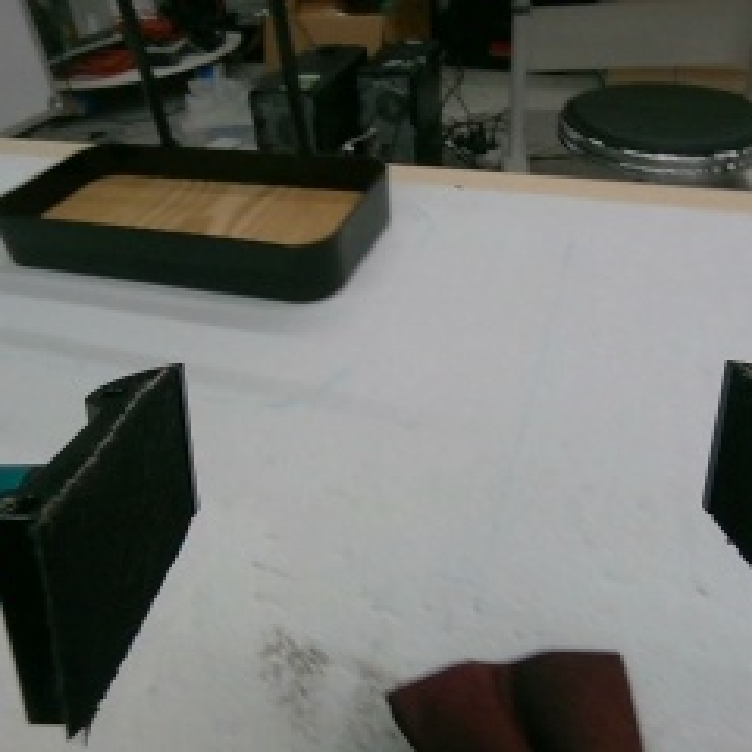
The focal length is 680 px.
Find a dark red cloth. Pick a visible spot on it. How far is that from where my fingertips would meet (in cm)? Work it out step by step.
Where the fingertips would meet: at (432, 415), depth ~ 11.2 cm
Dark red cloth: at (546, 703), depth ~ 15.4 cm
Forward = object depth - fingertip depth = 15.4 - 11.2 = 4.2 cm
Right of the fingertips ~ 3.0 cm
Down from the fingertips ~ 6.8 cm
Straight-line distance = sqrt(forward**2 + right**2 + down**2) = sqrt(4.2**2 + 3.0**2 + 6.8**2) = 8.5 cm
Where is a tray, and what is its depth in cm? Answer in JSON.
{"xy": [117, 233], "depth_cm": 32.0}
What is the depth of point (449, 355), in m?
0.273
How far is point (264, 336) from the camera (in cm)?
29.3
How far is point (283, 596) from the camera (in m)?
0.193
